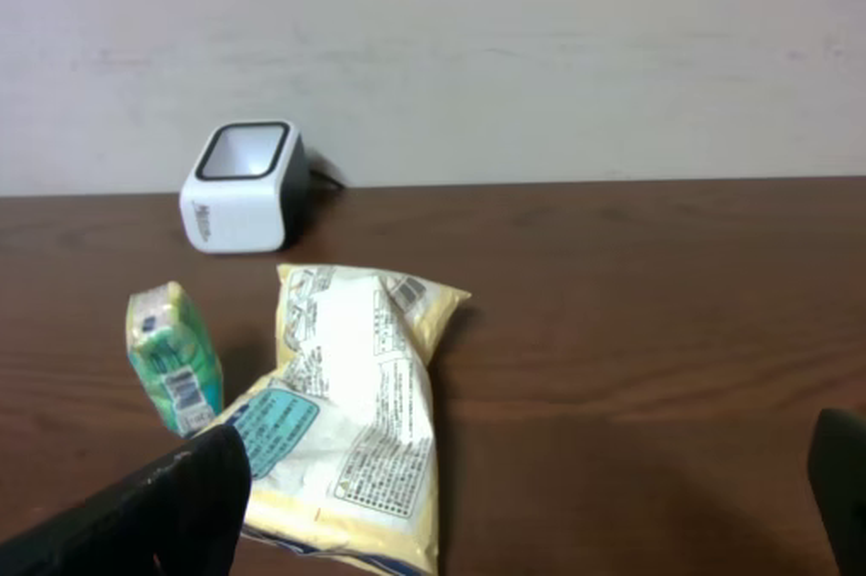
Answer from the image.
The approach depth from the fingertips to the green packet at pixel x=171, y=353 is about 16.8 centimeters.
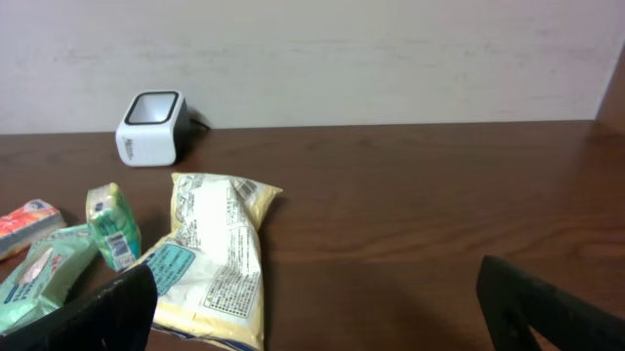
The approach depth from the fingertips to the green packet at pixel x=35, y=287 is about 12.7 centimeters.
